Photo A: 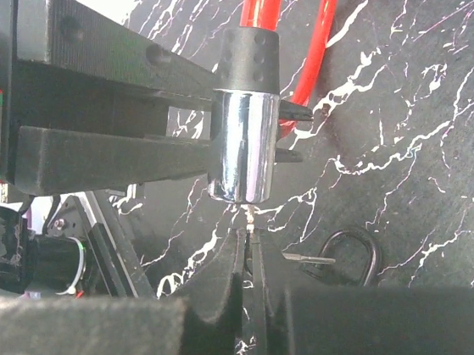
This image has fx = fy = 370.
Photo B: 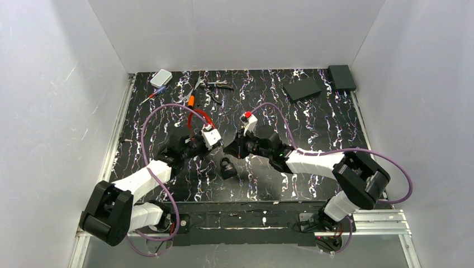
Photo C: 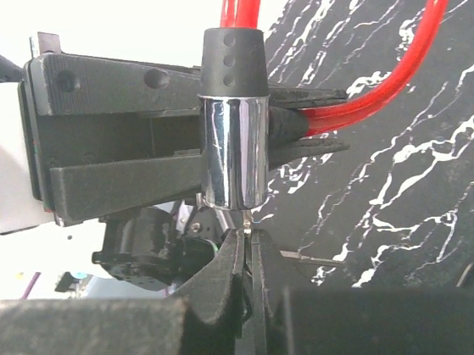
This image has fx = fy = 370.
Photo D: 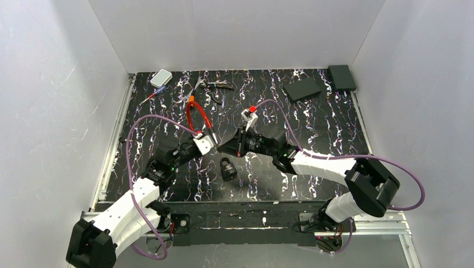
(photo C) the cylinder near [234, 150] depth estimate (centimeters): 12.5
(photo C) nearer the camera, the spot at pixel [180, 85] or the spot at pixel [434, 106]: spot at pixel [180, 85]
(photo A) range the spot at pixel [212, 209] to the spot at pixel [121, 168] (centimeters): 19.6
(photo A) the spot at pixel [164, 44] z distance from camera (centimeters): 45.4
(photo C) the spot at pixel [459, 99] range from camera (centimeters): 29.2
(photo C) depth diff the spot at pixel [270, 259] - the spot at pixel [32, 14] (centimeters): -43.4
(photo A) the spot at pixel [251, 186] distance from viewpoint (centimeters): 12.8
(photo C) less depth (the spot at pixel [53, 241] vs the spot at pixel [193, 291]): spot at pixel [193, 291]
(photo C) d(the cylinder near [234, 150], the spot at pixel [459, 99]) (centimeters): 25.3
